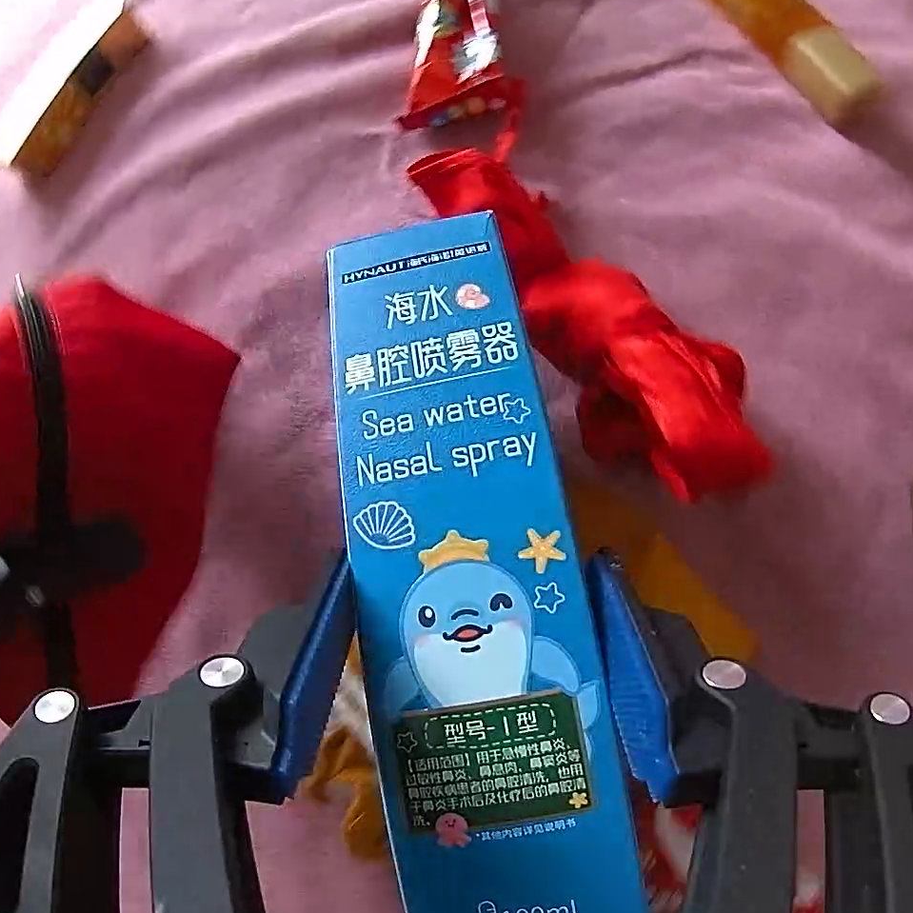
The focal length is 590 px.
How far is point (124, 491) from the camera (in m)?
0.142
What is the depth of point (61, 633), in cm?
12.2
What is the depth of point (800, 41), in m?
0.181
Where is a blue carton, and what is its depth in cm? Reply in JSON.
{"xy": [507, 814], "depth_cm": 8.7}
